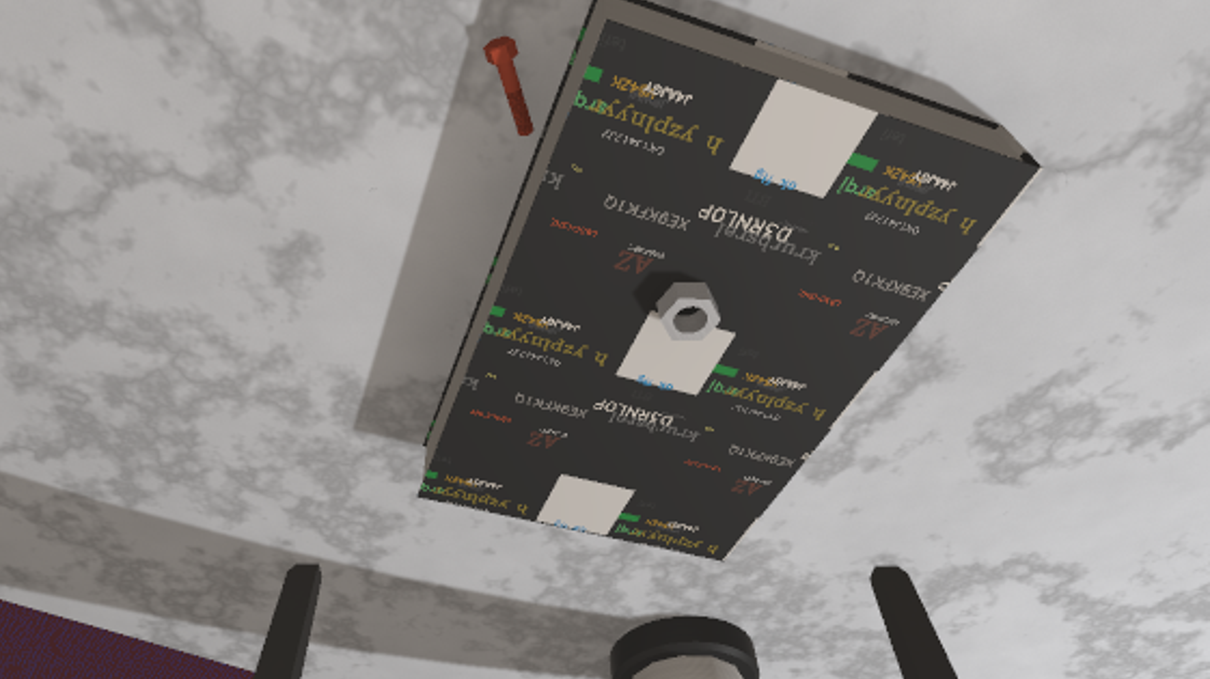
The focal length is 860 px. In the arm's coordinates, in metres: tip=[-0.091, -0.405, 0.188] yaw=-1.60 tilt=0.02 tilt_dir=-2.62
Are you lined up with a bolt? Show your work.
Bolt: at (510, 80)
Where the gripper would land: (555, 66)
Offset right in the picture ≈ -0.015 m
Offset up in the picture ≈ -0.001 m
Picture right, in the arm's axes = (cos(yaw), sin(yaw)) = (cos(-1.60), sin(-1.60)) = (-0.029, -1.000)
Picture up, in the arm's axes = (-sin(yaw), cos(yaw)) = (1.000, -0.029)
Move = offset right * picture right + offset up * picture up = -0.015 * (-0.029, -1.000) + (-0.001) * (1.000, -0.029) = (-0.001, 0.015) m
Target = tip + move = (-0.091, -0.405) + (-0.001, 0.015) = (-0.092, -0.390) m
Distance to move = sqrt((-0.001)^2 + 0.015^2) = 0.015 m
Lined up (within 0.02 m)? 0.015 < 0.02, so yes
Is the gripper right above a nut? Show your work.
Nut: at (695, 322)
Where the gripper would land: (555, 66)
Offset right in the picture ≈ 0.052 m
Offset up in the picture ≈ -0.083 m
Picture right, in the arm's axes = (cos(yaw), sin(yaw)) = (cos(-1.60), sin(-1.60)) = (-0.029, -1.000)
Picture up, in the arm's axes = (-sin(yaw), cos(yaw)) = (1.000, -0.029)
Move = offset right * picture right + offset up * picture up = 0.052 * (-0.029, -1.000) + (-0.083) * (1.000, -0.029) = (-0.085, -0.050) m
Target = tip + move = (-0.091, -0.405) + (-0.085, -0.050) = (-0.176, -0.455) m
Distance to move = sqrt((-0.085)^2 + (-0.050)^2) = 0.099 m
Lined up (within 0.02 m)? 0.099 >= 0.02, so no
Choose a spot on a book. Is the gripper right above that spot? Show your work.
Book: at (738, 210)
Where the gripper would land: (555, 66)
Offset right in the picture ≈ 0.062 m
Offset up in the picture ≈ -0.037 m
Picture right, in the arm's axes = (cos(yaw), sin(yaw)) = (cos(-1.60), sin(-1.60)) = (-0.029, -1.000)
Picture up, in the arm's axes = (-sin(yaw), cos(yaw)) = (1.000, -0.029)
Move = offset right * picture right + offset up * picture up = 0.062 * (-0.029, -1.000) + (-0.037) * (1.000, -0.029) = (-0.039, -0.061) m
Target = tip + move = (-0.091, -0.405) + (-0.039, -0.061) = (-0.130, -0.466) m
Distance to move = sqrt((-0.039)^2 + (-0.061)^2) = 0.072 m
Lined up (within 0.02 m)? 0.072 >= 0.02, so no
